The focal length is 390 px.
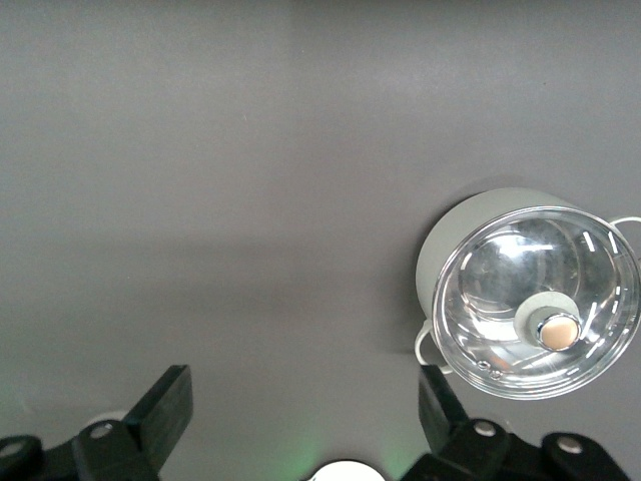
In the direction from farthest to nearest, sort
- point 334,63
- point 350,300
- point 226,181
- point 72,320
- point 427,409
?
point 72,320, point 350,300, point 226,181, point 334,63, point 427,409

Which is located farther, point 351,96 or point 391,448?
point 391,448

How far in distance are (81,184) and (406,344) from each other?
1.837 feet

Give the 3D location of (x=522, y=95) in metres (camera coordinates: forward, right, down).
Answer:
(0.509, 0.264, -0.194)

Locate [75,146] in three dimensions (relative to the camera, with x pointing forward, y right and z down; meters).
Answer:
(0.568, -0.366, -0.141)

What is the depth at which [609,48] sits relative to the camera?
0.488 m

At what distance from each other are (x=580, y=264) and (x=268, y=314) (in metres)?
0.455

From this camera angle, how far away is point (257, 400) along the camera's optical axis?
66.9cm

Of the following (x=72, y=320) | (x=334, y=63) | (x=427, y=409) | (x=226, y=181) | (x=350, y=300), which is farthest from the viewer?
(x=72, y=320)

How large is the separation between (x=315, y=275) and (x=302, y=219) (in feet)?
0.290

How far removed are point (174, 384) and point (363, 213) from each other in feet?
1.489

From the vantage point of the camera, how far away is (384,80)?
51.6cm

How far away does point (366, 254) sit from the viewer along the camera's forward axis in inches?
22.98

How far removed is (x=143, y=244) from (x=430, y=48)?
19.73 inches

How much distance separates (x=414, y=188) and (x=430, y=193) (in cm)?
2.4

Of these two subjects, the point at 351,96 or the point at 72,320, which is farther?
the point at 72,320

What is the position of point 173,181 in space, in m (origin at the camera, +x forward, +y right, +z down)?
(0.573, -0.221, -0.089)

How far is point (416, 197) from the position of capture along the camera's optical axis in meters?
0.556

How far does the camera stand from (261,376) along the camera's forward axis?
654 millimetres

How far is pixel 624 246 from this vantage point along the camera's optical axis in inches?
17.40

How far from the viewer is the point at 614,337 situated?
466 mm

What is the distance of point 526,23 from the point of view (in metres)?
0.486

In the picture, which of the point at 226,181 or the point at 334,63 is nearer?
the point at 334,63
